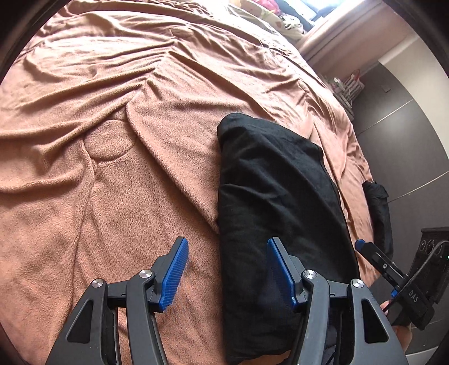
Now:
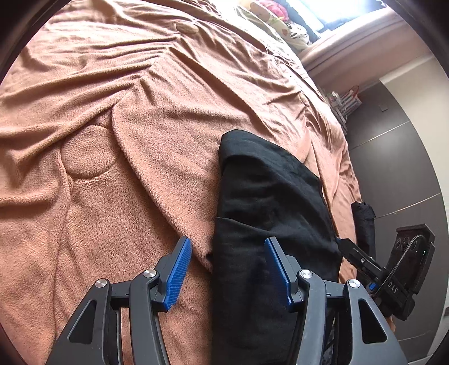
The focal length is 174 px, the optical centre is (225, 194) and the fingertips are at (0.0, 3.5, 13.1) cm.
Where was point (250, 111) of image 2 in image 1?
[250, 100]
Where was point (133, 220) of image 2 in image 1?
[150, 191]
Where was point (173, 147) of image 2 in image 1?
[182, 132]
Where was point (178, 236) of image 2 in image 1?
[190, 203]
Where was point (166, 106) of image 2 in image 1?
[173, 100]
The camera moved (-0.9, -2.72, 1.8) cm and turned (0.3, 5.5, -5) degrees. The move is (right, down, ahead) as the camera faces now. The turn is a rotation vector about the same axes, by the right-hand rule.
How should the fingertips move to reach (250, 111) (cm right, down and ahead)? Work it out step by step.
Same point in image 1: (250, 100)
Lens distortion: too large to triangulate
Depth by eye ≈ 24.0 cm
Right of the camera ≈ 3.8 cm
Down from the camera ≈ -12.6 cm
From the fingertips = (right, down, depth) - fingertips = (3.8, -12.6, 24.0) - (0.0, 3.5, 13.1) = (3.8, -16.1, 10.9) cm
Would the fingertips close on that exact spot? no
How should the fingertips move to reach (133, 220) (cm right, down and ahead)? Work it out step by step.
Same point in image 1: (150, 191)
Lens distortion: too large to triangulate
Depth by eye ≈ 11.4 cm
Right of the camera ≈ -6.8 cm
Down from the camera ≈ 1.9 cm
From the fingertips = (right, down, depth) - fingertips = (-6.8, 1.9, 11.4) - (0.0, 3.5, 13.1) = (-6.8, -1.6, -1.7) cm
Would the fingertips close on that exact spot? no
